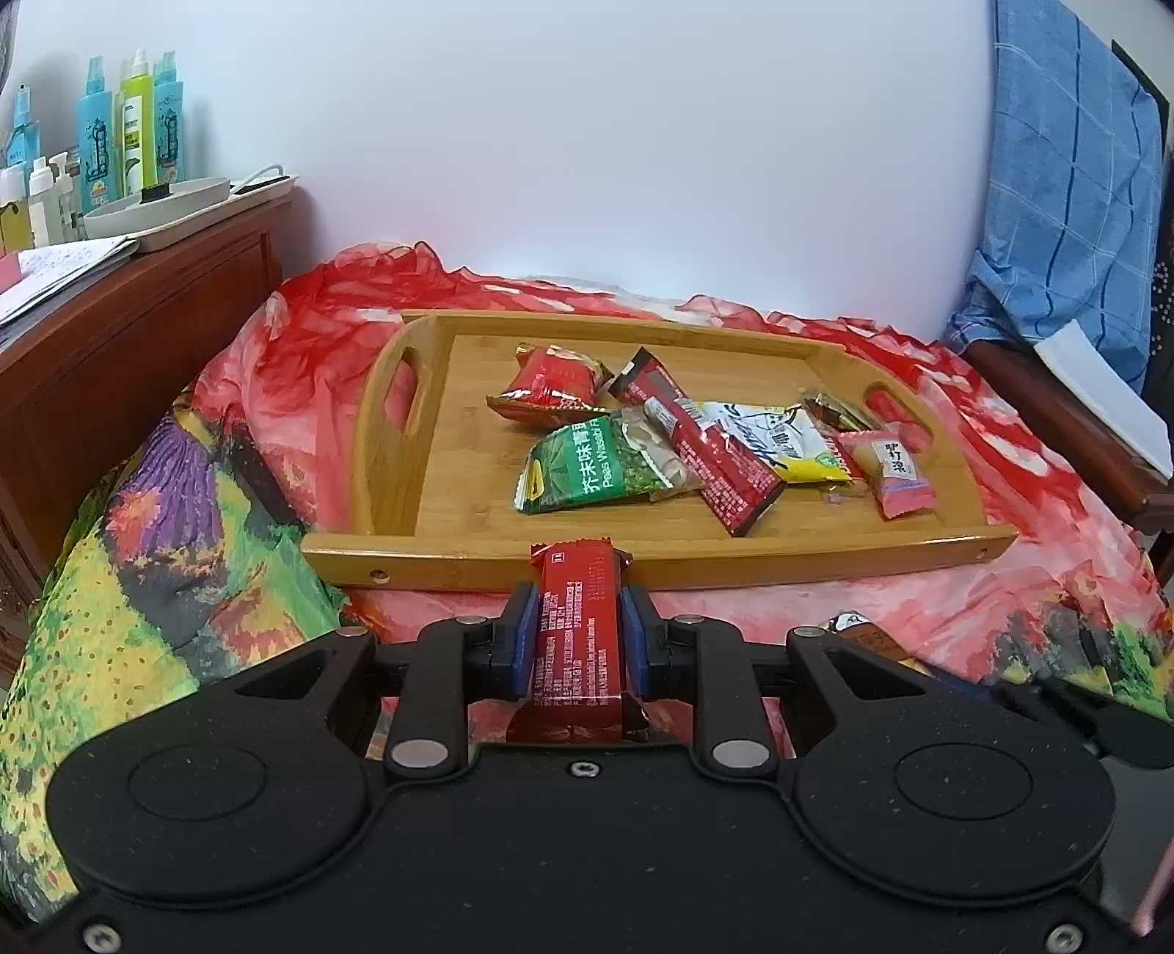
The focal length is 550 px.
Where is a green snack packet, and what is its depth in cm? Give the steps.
Pixel: (601, 459)
Edge pixels: (598, 417), (607, 501)
Span in pixels = √((607 − 598)² + (501 − 417)²) = 84 px
Physical span ≈ 4.1 cm
Distance = focal length × physical span ÷ span in pixels = 550 × 4.1 ÷ 84 = 26.8 cm
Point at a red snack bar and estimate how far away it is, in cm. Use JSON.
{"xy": [739, 485], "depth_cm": 25.7}
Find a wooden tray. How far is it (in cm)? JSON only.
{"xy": [434, 514], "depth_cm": 24.6}
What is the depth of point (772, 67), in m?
0.511
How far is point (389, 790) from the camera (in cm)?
5.3
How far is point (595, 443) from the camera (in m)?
0.259
